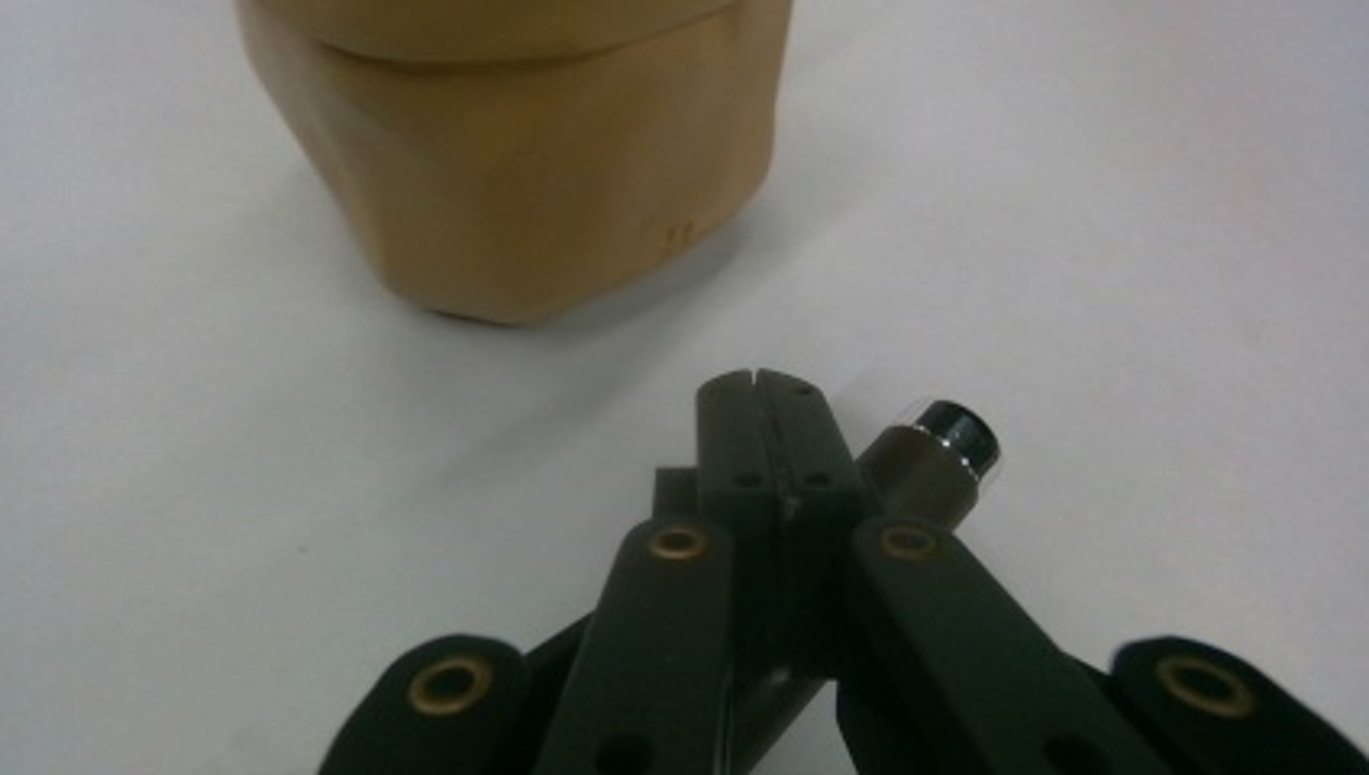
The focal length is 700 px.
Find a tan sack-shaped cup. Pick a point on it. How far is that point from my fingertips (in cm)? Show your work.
Where the fingertips would meet: at (749, 427), depth ≈ 11.2 cm
Tan sack-shaped cup: at (534, 137), depth ≈ 8.3 cm
Forward = object depth - fingertip depth = 8.3 - 11.2 = -2.9 cm
Right of the fingertips ≈ -2.8 cm
Down from the fingertips ≈ -3.6 cm
Distance = √(forward² + right² + down²) = √((-2.9)² + (-2.8)² + (-3.6)²) = 5.4 cm
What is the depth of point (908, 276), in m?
0.149
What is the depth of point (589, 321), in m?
0.130
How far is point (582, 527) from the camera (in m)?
0.113
